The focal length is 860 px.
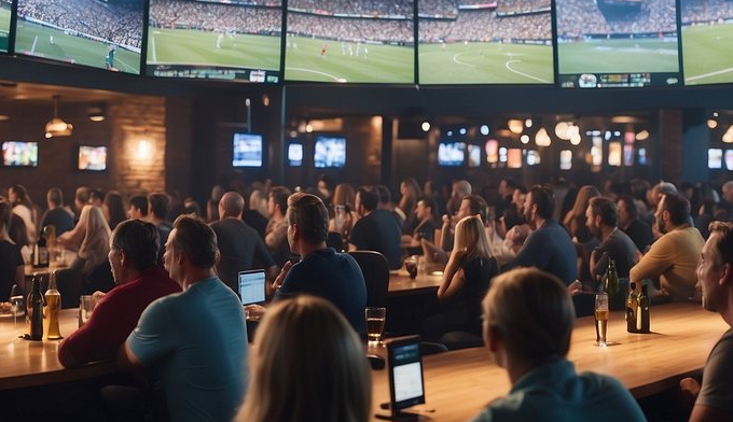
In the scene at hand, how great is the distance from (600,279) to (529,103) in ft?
29.9

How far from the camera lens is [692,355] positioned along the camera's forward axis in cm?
404

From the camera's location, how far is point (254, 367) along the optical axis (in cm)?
172

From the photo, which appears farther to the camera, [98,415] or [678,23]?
[678,23]

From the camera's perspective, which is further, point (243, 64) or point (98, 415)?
point (243, 64)

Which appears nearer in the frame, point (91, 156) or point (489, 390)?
point (489, 390)

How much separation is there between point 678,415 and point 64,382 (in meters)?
3.00

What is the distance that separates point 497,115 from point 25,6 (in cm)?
887

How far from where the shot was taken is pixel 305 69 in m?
11.2

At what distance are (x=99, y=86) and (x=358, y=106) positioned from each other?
14.7 feet

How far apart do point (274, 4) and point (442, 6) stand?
222cm

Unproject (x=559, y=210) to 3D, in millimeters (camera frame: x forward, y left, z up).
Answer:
(13135, -2958, 16)

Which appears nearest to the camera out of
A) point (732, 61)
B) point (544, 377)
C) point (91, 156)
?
point (544, 377)

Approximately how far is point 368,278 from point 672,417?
9.02ft

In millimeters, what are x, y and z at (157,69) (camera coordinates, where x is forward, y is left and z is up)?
(10402, 2547, 1734)

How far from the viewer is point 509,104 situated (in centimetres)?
1515

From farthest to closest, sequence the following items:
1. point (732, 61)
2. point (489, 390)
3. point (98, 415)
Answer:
point (732, 61) → point (98, 415) → point (489, 390)

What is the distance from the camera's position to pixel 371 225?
7749mm

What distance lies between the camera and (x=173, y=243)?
345 cm

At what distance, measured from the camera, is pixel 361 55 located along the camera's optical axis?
1128 centimetres

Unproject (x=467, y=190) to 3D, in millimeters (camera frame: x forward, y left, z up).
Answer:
(11420, -1340, 286)

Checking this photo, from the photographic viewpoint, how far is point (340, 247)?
354 inches

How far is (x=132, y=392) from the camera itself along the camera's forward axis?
4028mm
